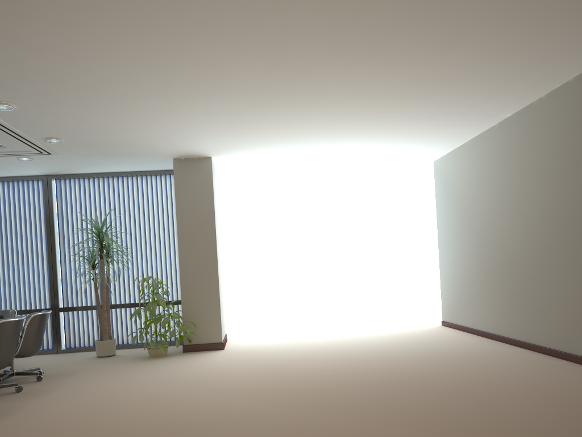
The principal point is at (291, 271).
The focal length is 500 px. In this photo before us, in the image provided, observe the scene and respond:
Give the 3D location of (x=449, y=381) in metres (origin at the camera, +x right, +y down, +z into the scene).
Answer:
(1.58, 1.09, 4.99)

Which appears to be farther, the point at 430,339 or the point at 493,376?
the point at 430,339

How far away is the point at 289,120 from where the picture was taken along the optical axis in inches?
244

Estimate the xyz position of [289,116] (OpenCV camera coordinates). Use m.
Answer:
(-0.02, -1.87, 6.03)

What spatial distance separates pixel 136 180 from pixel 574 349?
23.2ft

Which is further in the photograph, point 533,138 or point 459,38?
point 533,138

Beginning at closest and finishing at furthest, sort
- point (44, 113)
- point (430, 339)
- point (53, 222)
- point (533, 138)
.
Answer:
point (44, 113), point (533, 138), point (430, 339), point (53, 222)

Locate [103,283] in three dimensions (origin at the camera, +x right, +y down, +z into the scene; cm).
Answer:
(-293, 18, 781)

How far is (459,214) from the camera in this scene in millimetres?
8297

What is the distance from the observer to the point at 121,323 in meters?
8.76

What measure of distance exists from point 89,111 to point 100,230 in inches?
104

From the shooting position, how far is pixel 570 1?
3.67 metres

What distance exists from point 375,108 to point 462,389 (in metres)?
3.32

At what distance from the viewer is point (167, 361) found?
7.16 m

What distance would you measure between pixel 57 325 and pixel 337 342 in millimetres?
4755

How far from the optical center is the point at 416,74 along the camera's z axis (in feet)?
16.1

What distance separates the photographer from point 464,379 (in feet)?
16.5

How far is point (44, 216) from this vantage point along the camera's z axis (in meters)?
8.66

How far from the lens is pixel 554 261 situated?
5787 mm

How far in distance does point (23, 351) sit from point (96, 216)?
2.43 metres

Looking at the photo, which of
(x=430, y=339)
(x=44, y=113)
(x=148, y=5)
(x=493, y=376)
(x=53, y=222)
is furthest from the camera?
(x=53, y=222)

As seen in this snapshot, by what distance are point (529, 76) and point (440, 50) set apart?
1.38 meters

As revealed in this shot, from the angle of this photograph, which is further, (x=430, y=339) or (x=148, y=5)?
(x=430, y=339)
